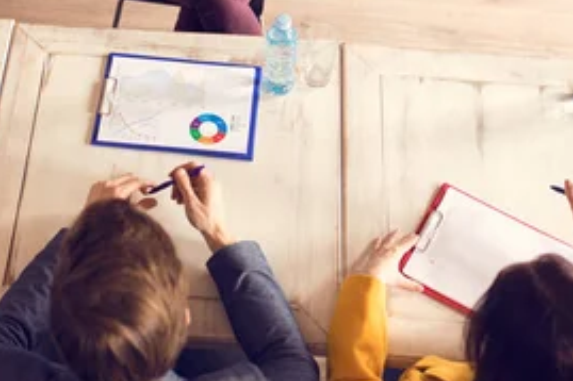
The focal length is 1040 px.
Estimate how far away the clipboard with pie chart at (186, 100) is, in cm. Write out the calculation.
Edges: (98, 99), (257, 116)
Real size ≈ 35.1 cm
Size in the image = √((257 - 98)² + (116 - 99)²) = 160 px
Distance from the camera = focal length × real size / size in the image = 1040 × 35.1 / 160 = 228.2 cm
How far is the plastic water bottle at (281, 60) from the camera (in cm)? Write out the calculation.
Edges: (281, 15), (277, 96)
Real size ≈ 17.8 cm
Size in the image = √((281 - 277)² + (96 - 15)²) = 81 px
Distance from the camera = focal length × real size / size in the image = 1040 × 17.8 / 81 = 228.5 cm
